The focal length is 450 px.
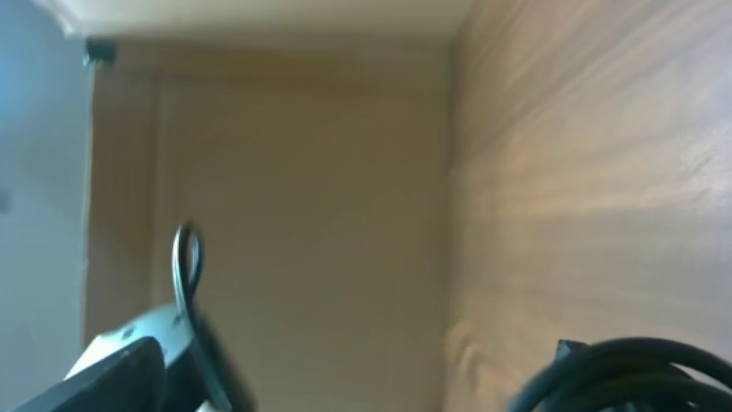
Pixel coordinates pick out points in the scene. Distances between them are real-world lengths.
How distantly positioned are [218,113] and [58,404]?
91.4 centimetres

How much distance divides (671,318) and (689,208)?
0.249 feet

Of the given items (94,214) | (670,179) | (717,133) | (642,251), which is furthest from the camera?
(94,214)

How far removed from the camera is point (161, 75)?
0.922m

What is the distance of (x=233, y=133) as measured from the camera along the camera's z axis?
2.990ft

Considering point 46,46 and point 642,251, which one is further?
point 46,46

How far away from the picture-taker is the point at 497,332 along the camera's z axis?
62.8cm

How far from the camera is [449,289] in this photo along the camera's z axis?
880 millimetres

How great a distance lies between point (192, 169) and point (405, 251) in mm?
464

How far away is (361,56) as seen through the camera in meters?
0.918

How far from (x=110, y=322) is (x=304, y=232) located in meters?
0.435

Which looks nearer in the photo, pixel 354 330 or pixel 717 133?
pixel 717 133

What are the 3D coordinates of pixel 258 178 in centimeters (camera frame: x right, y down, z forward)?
(-21.6, -5.6, 90.6)

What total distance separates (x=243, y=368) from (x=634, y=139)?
2.633 feet

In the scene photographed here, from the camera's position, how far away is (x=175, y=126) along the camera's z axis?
3.010 ft

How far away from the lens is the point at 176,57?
3.026 feet

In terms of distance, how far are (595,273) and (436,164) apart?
54.0cm

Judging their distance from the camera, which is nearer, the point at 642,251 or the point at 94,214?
the point at 642,251

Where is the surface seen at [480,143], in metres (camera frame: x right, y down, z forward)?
(0.184, -0.100, 0.720)

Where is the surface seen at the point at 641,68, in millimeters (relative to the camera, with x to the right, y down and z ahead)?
(213, -106, 343)

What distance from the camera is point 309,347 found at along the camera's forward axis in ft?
2.935

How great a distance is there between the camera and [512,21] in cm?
60.3

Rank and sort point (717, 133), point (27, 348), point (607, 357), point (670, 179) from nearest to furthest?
point (607, 357) → point (717, 133) → point (670, 179) → point (27, 348)
